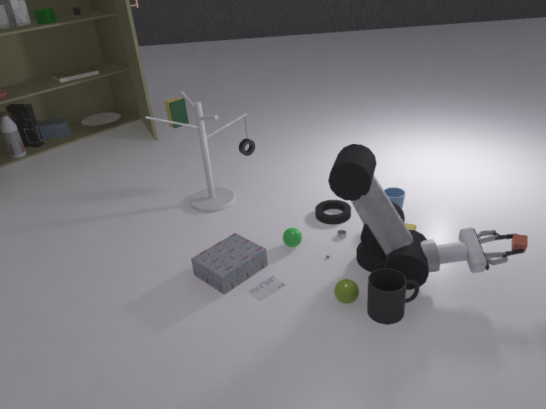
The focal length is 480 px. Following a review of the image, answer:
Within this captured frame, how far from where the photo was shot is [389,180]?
1716 millimetres

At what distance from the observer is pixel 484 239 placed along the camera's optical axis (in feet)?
3.90

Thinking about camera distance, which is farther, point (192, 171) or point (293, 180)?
point (192, 171)

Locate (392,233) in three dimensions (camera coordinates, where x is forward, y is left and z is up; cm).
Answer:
(116.4, -29.1, -7.1)

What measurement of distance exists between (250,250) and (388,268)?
0.38 meters

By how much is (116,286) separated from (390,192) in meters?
0.84

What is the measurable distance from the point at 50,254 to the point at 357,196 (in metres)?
0.93

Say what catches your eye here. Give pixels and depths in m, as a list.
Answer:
- card [266,288]: 1.250 m
- block [519,242]: 1.158 m
- mug [388,302]: 1.072 m
- ball [292,237]: 1.368 m

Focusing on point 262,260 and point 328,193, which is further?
point 328,193

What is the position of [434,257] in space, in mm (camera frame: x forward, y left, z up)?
(1155, -391, -129)

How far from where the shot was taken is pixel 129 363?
1069mm

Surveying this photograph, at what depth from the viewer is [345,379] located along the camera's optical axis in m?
0.98

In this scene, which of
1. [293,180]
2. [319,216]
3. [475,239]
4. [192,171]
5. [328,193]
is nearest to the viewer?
[475,239]

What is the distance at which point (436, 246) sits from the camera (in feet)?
3.81

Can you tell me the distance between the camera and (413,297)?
1.13 metres

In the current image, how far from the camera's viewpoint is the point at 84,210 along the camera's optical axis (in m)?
1.69

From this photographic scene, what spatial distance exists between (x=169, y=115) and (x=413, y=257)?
898mm

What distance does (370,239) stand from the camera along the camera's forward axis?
1229 millimetres
